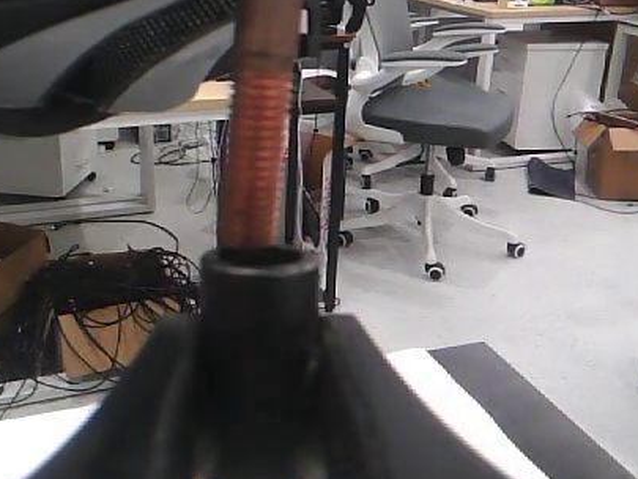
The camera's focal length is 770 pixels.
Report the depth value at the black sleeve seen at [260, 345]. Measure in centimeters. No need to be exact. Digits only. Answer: 10
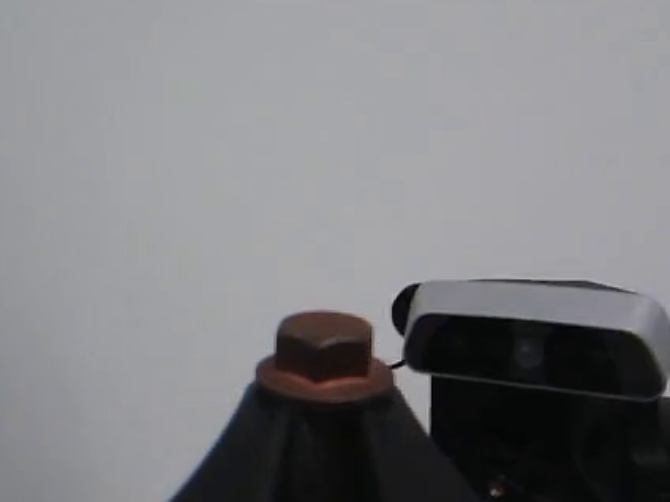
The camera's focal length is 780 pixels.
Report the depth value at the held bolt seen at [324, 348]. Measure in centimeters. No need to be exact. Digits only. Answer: 11
